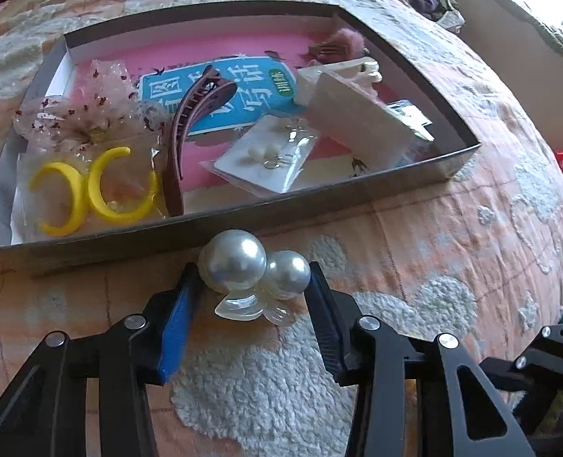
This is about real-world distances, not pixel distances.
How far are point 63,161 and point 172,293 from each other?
9.0 centimetres

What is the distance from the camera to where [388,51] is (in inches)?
8.09

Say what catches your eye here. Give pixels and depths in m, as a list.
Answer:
- bagged earring card (269, 155): 0.139 m
- blue card (233, 92): 0.169 m
- grey box (296, 205): 0.119 m
- pearl hair clip (238, 261): 0.098 m

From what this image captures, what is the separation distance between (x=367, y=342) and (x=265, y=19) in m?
0.29

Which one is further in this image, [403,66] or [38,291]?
[403,66]

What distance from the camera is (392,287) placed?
5.74 inches

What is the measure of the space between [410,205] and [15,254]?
0.22 m

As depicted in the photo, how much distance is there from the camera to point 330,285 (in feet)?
0.46

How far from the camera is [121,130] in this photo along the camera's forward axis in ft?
0.40

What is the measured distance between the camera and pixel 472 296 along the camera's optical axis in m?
0.15

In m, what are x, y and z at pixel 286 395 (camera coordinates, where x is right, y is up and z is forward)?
(0.004, -0.078, 0.113)

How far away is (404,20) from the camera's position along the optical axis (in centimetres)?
35.8

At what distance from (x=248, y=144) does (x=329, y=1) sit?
1.254ft

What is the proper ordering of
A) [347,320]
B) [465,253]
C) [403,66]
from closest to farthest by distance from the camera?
[347,320]
[465,253]
[403,66]

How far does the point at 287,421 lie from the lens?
10.8 cm

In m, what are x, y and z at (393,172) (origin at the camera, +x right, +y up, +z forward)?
(0.055, 0.026, 0.126)

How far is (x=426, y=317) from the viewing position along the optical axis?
0.14 meters

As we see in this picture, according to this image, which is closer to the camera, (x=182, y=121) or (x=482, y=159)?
(x=182, y=121)
